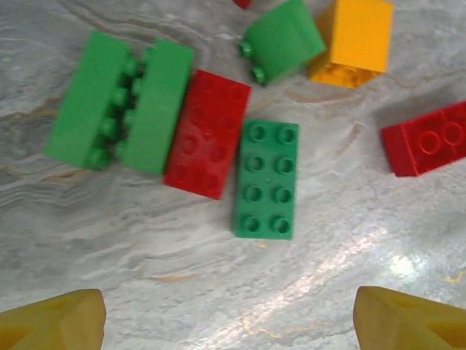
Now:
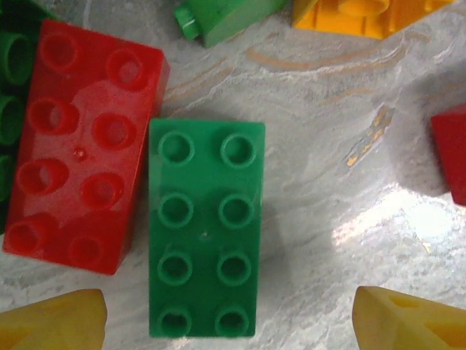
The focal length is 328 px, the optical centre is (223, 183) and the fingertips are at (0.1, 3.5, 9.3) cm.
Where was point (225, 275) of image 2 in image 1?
[280, 199]
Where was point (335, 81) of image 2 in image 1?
[330, 109]
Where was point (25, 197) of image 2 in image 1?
[179, 155]
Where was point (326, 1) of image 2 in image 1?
[327, 69]
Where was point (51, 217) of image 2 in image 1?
[190, 166]
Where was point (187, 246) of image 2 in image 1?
[260, 184]
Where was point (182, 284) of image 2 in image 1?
[258, 203]
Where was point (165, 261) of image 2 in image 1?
[250, 189]
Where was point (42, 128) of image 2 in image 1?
[193, 120]
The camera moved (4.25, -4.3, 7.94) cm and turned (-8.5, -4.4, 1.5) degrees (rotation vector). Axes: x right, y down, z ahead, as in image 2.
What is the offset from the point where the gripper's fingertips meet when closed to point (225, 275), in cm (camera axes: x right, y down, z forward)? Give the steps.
Same point in image 1: (280, 199)
Lens distortion: small
Corrected for the turn = (280, 199) rotated by (8.5, 4.4, -1.5) degrees = (306, 148)
Parallax in y = 148 − 275 = -127 px
Pixels from centre = 148 − 183 = -35 px
Depth = (focal length × move down − pixels from centre × move ahead) ÷ parallax = (328 × (-4.3) − (-35) × 7.94) ÷ (-127) = (-1410.4 − (-277.9)) ÷ (-127) = -1132.5 ÷ (-127) = 8.9 cm
Right of the camera = (x − centre x) × depth ÷ focal length = (225 − 223) × 8.9 ÷ 328 = 0.1 cm
Down from the camera = (y − centre y) × depth ÷ focal length = (275 − 183) × 8.9 ÷ 328 = 2.5 cm
From the fingertips = (right, down, depth) − fingertips = (0.1, 2.5, 8.9) − (0.1, 3.5, 9.3) = (0.0, -1.0, -0.4) cm
Between the fingers? maybe
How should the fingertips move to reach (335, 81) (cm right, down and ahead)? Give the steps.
Same point in image 1: (330, 109)
Lens distortion: small
Corrected for the turn = (330, 109) rotated by (8.5, 4.4, -1.5) degrees = (362, 49)
Parallax in y = 49 − 81 = -32 px
Pixels from centre = 49 − 183 = -134 px
Depth = (focal length × move down − pixels from centre × move ahead) ÷ parallax = (328 × (-4.3) − (-134) × 7.94) ÷ (-32) = (-1410.4 − (-1063.96)) ÷ (-32) = -346.44 ÷ (-32) = 10.8 cm
Right of the camera = (x − centre x) × depth ÷ focal length = (335 − 223) × 10.8 ÷ 328 = 3.7 cm
Down from the camera = (y − centre y) × depth ÷ focal length = (81 − 183) × 10.8 ÷ 328 = -3.4 cm
From the fingertips = (right, down, depth) − fingertips = (3.7, -3.4, 10.8) − (0.1, 3.5, 9.3) = (3.6, -6.9, 1.5) cm
Between the fingers? no
